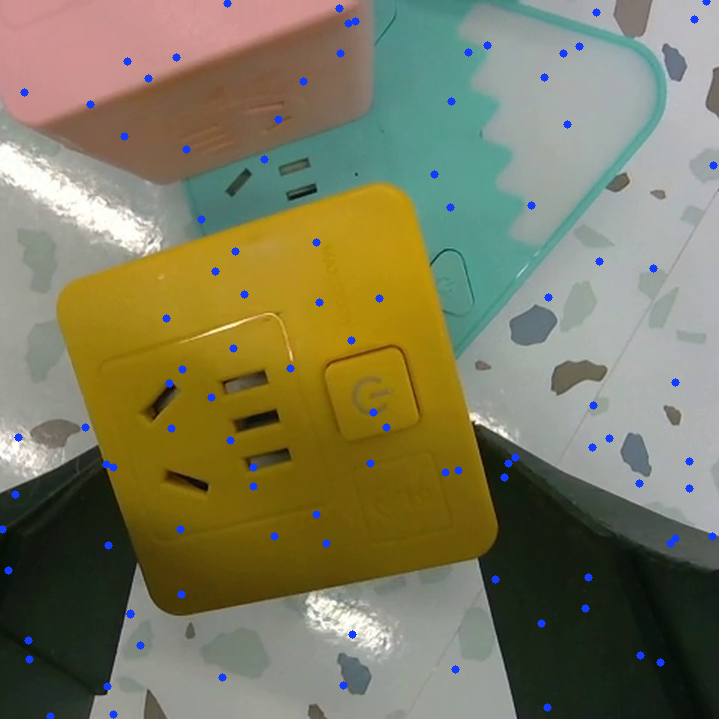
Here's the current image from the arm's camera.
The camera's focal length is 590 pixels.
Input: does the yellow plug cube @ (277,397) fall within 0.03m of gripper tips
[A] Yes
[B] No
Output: [B]
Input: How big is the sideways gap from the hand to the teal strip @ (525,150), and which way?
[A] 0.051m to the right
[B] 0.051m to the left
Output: [A]
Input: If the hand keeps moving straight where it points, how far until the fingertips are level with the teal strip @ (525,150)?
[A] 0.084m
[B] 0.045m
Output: [B]
